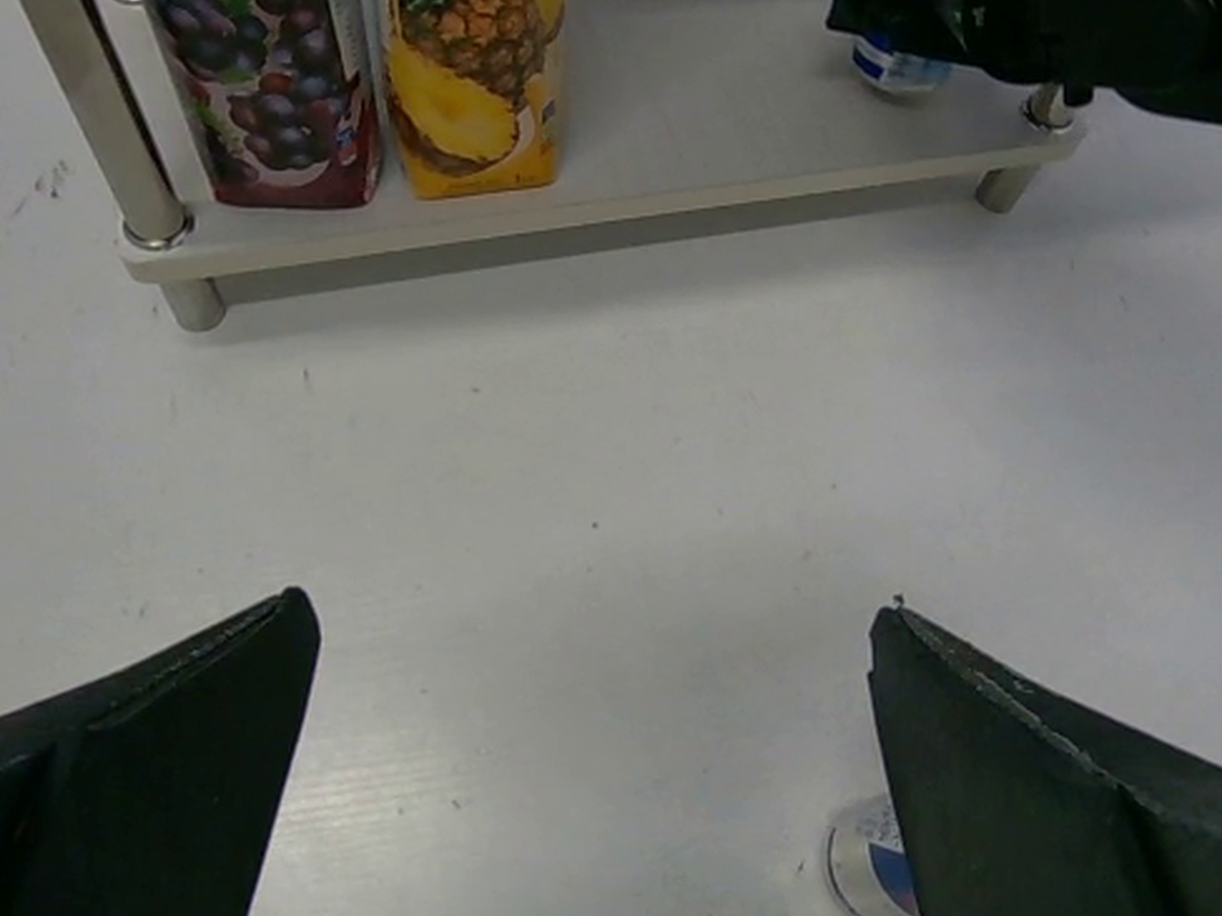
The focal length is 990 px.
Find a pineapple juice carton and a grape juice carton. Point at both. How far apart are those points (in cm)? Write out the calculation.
Pineapple juice carton: at (467, 23), depth ≈ 36.9 cm
Grape juice carton: at (257, 51), depth ≈ 35.9 cm
Offset across the image ≈ 7.8 cm
Depth offset = 36.9 - 35.9 = 1.0 cm
Total distance = sqrt(offset across the image^2 + depth offset^2) = sqrt(7.8^2 + 1.0^2) = 7.9 cm
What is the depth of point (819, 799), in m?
0.427
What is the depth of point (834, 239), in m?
0.558
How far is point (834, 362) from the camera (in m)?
0.524
